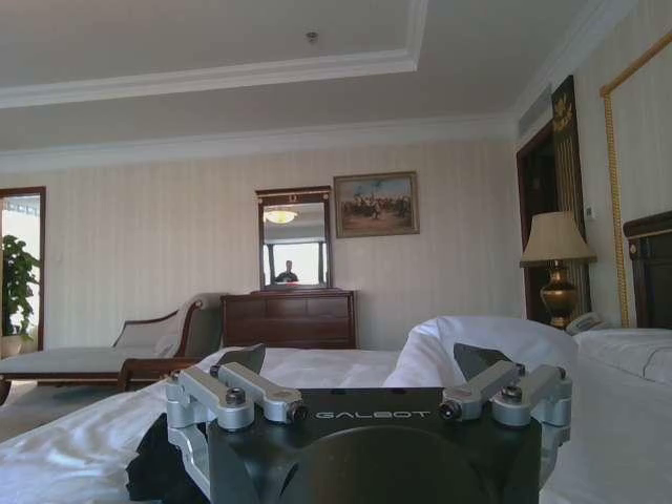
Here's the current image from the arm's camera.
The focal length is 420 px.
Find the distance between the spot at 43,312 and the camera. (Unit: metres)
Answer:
4.18 meters
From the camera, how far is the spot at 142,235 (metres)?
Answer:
4.13 meters
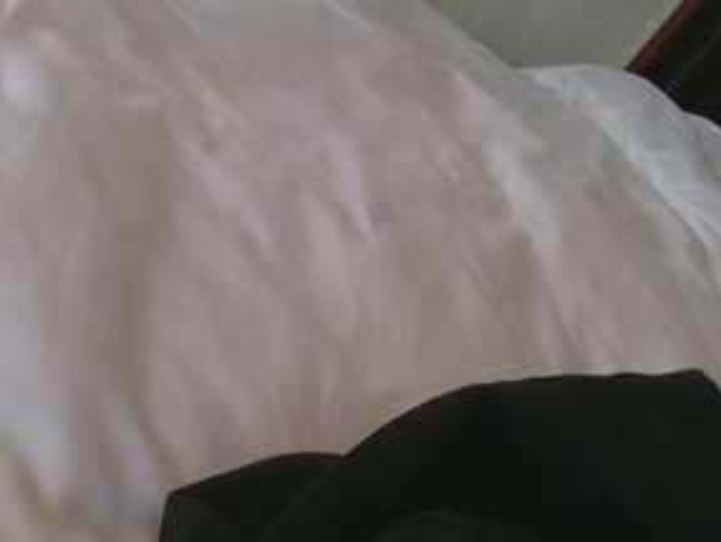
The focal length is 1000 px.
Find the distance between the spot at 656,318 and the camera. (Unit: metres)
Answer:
0.75 meters
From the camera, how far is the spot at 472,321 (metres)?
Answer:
0.53 meters
